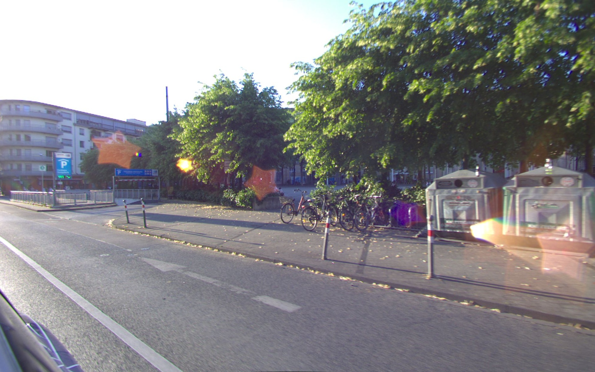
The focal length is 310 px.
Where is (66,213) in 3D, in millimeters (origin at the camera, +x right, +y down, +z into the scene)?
(-14077, 1727, 19205)

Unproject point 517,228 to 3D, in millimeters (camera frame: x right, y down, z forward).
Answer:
(5330, 993, 7344)

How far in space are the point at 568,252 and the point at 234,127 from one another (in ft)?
48.4

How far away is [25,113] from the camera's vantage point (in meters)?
60.1

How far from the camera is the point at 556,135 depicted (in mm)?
6912

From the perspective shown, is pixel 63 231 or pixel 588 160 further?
pixel 63 231

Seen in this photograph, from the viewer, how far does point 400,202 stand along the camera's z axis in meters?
9.39

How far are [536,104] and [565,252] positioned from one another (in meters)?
3.02

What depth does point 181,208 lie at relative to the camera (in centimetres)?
1869

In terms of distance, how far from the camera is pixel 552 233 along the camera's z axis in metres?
5.81

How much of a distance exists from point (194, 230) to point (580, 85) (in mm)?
10248

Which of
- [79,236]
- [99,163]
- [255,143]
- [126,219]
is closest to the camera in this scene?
[79,236]

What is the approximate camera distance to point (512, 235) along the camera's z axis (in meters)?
6.33

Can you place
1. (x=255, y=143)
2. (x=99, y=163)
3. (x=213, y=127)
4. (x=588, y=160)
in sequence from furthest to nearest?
(x=99, y=163) → (x=213, y=127) → (x=255, y=143) → (x=588, y=160)

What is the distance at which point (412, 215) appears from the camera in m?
9.13

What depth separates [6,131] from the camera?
6034cm

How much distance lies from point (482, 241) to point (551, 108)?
10.6 feet

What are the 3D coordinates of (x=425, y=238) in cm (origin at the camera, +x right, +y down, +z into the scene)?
(324, 127, 756)

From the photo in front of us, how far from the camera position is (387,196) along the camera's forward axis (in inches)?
385

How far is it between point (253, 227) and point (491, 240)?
22.3 feet

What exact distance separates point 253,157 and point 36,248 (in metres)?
10.3

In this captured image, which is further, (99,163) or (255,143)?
(99,163)

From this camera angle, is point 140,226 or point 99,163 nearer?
point 140,226
